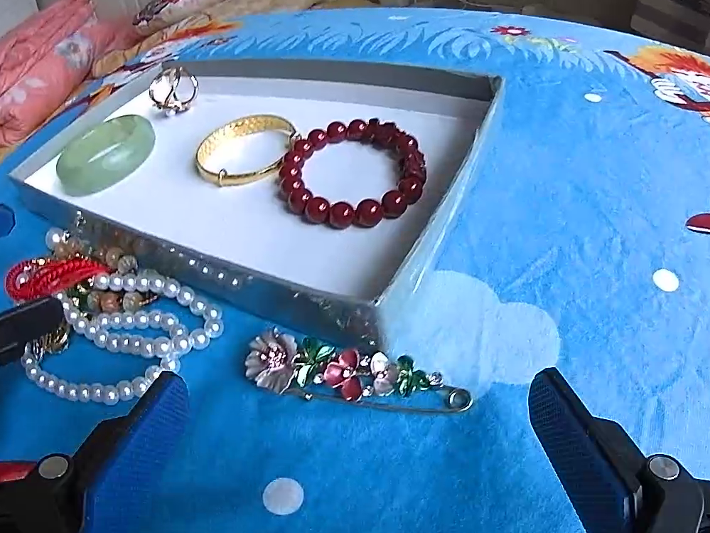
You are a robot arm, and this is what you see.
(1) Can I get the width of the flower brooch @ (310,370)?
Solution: roughly 1.7 cm
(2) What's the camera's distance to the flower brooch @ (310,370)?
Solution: roughly 14.0 cm
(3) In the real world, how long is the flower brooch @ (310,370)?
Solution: roughly 7.6 cm
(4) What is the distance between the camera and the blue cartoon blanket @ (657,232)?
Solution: roughly 17.3 cm
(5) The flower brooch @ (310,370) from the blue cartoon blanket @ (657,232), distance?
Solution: roughly 16.8 cm
